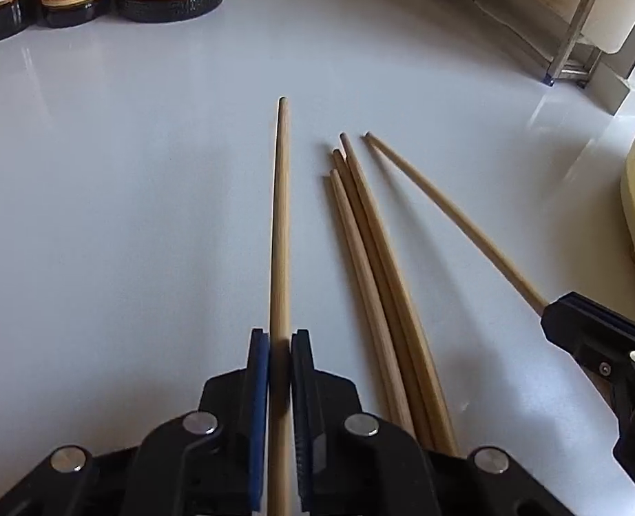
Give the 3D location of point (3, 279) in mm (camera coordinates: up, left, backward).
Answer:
(-12, 142, -154)

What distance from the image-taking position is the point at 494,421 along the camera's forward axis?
6.38 inches

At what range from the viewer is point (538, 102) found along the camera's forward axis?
1.079ft

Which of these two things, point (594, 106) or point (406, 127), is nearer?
point (406, 127)

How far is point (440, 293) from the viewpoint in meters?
0.194

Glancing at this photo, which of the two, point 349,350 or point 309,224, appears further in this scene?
point 309,224

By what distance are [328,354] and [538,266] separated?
5.30 inches

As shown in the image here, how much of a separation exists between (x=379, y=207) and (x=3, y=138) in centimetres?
22.9

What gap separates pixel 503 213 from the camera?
233 millimetres

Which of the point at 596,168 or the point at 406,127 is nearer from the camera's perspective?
the point at 406,127

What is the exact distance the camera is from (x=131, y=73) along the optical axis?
0.819ft

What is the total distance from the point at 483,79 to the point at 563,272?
0.643 feet

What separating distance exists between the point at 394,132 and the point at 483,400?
16.7 cm

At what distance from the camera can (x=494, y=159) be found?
262 millimetres

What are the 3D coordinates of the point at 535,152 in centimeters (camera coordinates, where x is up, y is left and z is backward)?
(7.6, -16.5, -28.0)

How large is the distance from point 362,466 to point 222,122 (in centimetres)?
20.9

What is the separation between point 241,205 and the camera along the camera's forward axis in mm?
201

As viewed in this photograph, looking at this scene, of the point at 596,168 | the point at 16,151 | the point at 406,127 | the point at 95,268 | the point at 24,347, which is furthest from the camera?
the point at 596,168

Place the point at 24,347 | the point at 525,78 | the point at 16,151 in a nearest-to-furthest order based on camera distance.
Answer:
the point at 24,347, the point at 16,151, the point at 525,78

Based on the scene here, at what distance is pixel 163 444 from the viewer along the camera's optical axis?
68 mm

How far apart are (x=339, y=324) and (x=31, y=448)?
5.32 inches

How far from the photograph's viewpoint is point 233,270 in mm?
181

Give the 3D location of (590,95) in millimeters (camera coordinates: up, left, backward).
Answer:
(174, -311, -375)
